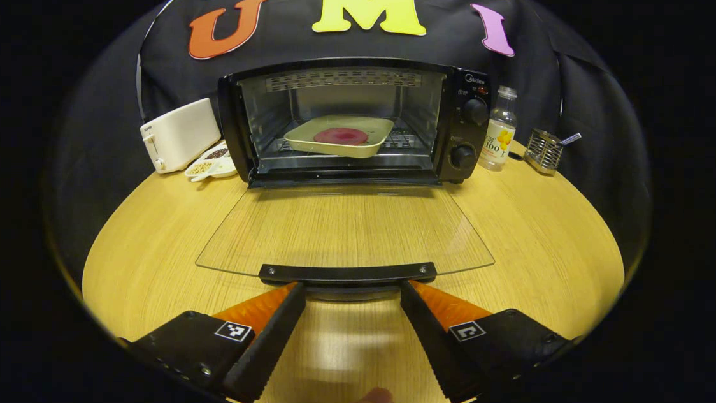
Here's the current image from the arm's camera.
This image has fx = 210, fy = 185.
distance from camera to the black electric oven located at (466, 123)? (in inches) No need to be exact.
8in
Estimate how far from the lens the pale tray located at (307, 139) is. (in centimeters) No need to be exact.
27cm
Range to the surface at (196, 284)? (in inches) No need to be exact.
6in
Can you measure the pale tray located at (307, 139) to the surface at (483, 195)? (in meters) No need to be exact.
0.28m
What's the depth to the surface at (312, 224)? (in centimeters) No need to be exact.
23cm
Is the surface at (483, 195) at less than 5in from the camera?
Nope
